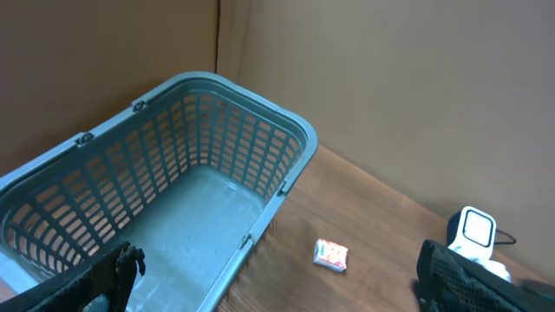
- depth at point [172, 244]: 22.7 inches
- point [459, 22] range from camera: 21.8 inches
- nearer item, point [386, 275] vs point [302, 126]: point [302, 126]
